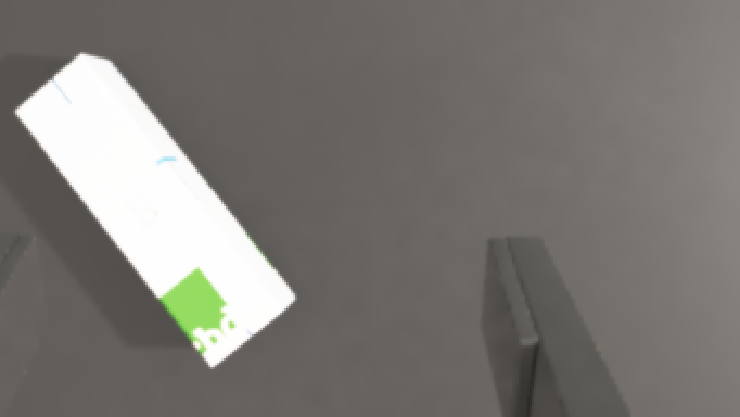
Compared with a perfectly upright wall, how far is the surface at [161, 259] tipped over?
90 deg.
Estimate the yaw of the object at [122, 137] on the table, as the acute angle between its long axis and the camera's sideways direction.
51 deg.
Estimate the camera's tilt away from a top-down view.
6 deg.
